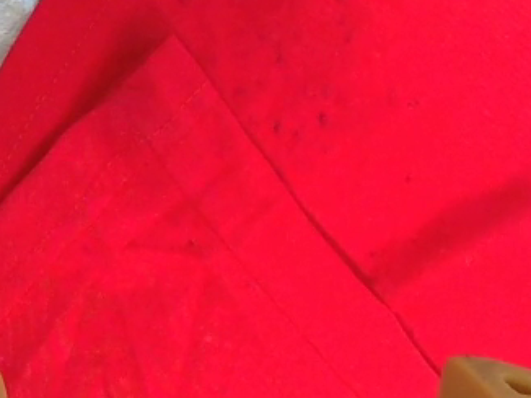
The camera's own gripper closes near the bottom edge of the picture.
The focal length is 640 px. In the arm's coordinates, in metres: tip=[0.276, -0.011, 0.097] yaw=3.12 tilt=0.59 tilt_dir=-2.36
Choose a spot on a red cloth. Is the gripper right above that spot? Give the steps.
Red cloth: at (365, 100)
Where the gripper would land: (86, 276)
Offset right in the image ≈ 0.088 m
Offset up in the image ≈ 0.048 m
Image right, in the arm's axes = (cos(yaw), sin(yaw)) = (cos(3.12), sin(3.12)) = (-1.000, 0.022)
Image up, in the arm's axes = (-sin(yaw), cos(yaw)) = (-0.022, -1.000)
Move = offset right × image right + offset up × image up = 0.088 × (-1.000, 0.022) + 0.048 × (-0.022, -1.000) = (-0.089, -0.046) m
New position = tip + move = (0.276, -0.011) + (-0.089, -0.046) = (0.187, -0.057) m
Distance to move = √((-0.089)² + (-0.046)²) = 0.100 m
Lined up (within 0.02 m)? 0.100 ≥ 0.02, so no
